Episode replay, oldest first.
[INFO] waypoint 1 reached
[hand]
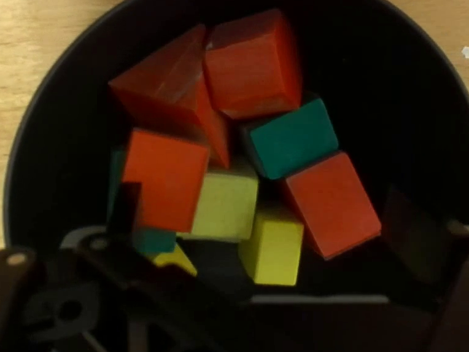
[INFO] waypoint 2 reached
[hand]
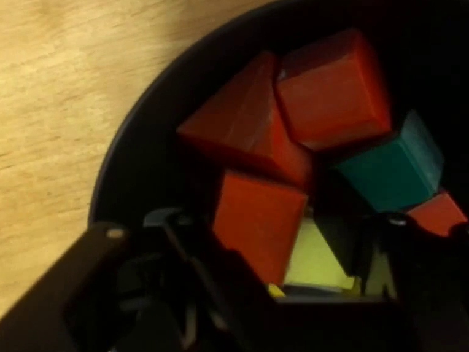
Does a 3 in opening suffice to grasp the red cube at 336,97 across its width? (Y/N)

Y.

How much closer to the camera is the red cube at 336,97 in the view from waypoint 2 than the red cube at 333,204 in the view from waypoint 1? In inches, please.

1.4 in.

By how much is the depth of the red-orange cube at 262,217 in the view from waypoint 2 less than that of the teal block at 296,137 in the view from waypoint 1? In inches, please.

1.2 in.

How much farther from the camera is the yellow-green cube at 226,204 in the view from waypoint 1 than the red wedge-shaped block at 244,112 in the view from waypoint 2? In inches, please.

1.3 in.

